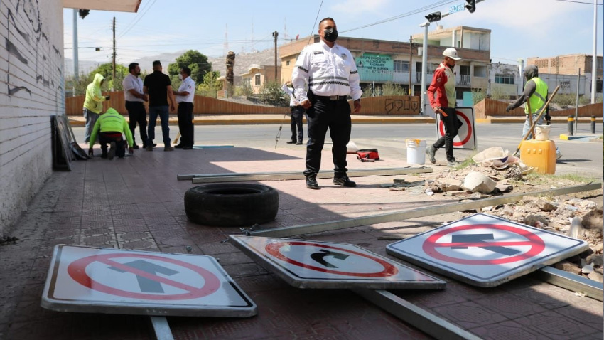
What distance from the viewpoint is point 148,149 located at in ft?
39.8

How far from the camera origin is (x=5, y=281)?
3.01 m

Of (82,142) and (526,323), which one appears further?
(82,142)

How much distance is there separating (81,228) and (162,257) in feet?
5.17

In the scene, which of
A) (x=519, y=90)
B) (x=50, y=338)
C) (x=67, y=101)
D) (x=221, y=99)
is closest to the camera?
(x=50, y=338)

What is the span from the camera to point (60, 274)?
2.60 metres

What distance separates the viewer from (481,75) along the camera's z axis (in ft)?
232

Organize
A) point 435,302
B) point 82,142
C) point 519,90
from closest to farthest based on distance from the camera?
point 435,302, point 82,142, point 519,90

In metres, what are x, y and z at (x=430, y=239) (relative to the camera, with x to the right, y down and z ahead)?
(0.95, 0.51, 3.76)

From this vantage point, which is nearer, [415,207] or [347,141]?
[415,207]

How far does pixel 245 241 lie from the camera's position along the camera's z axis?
130 inches

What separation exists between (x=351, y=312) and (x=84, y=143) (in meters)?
12.8

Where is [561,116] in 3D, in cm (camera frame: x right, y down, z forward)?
(2414, -499, 4769)

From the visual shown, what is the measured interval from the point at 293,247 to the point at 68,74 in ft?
170

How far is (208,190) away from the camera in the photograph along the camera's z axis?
197 inches

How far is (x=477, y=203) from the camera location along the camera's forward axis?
5.08 m

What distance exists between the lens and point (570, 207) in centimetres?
498

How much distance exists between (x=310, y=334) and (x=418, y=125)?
26.7m

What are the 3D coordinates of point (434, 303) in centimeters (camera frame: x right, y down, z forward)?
(71, 72, 276)

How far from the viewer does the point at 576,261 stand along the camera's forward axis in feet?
11.1

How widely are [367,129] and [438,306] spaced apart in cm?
2078

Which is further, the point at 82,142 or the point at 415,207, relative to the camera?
the point at 82,142

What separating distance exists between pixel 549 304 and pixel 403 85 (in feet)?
211
